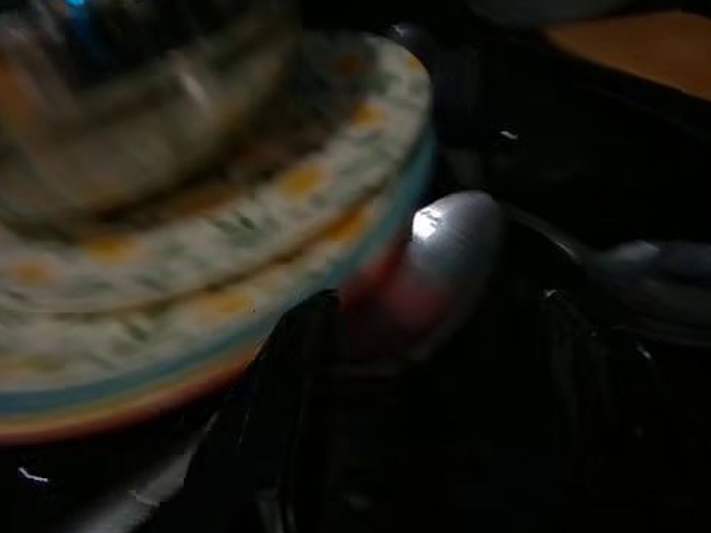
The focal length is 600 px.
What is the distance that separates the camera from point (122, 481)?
0.17 meters

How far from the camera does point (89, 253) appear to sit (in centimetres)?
21.1

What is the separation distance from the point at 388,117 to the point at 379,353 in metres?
0.10

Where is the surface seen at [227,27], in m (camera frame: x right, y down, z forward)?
(-0.041, -0.077, 0.189)

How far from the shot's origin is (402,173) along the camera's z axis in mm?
198

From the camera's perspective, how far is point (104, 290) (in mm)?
193

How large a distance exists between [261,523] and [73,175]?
16.1 cm

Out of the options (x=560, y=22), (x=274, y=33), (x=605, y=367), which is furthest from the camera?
(x=560, y=22)

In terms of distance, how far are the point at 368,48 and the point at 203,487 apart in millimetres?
242

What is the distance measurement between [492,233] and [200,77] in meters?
0.10

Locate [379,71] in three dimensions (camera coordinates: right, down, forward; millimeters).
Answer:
(11, -85, 254)

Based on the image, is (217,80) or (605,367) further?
(217,80)

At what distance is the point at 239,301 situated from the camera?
17.5cm

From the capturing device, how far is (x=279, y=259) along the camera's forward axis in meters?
0.18

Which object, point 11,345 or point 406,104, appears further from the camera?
point 406,104

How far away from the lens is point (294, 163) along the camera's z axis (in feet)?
0.73

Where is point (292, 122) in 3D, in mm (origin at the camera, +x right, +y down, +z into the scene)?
(-26, -60, 247)

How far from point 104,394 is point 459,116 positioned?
0.593 ft

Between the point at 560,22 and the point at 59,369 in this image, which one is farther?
the point at 560,22

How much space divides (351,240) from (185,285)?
5.3cm

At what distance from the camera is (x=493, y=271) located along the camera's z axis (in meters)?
0.17

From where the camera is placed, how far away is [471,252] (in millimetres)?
179

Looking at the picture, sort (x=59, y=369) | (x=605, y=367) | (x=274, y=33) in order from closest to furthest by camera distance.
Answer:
(x=605, y=367) → (x=59, y=369) → (x=274, y=33)
